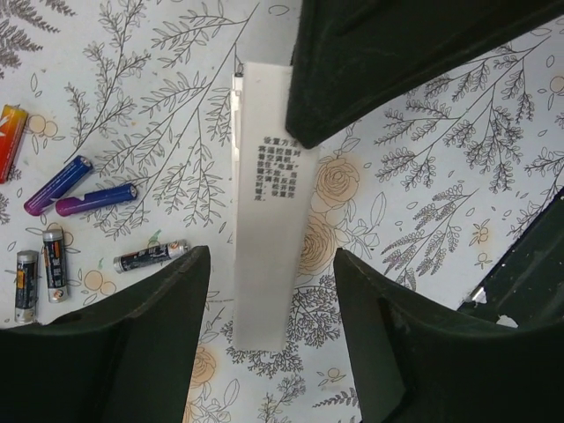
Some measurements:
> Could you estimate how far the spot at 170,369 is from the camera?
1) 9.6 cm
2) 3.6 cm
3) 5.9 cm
1
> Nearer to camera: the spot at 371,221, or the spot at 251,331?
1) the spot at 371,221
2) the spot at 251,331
2
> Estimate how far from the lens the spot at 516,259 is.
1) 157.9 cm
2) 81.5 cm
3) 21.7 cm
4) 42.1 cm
3
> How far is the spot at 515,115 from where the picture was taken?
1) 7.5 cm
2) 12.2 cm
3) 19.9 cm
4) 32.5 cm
3
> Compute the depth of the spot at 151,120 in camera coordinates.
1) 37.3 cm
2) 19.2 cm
2
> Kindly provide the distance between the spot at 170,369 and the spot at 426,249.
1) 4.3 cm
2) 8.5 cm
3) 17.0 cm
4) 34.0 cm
3
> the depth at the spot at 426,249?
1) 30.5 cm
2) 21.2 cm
2
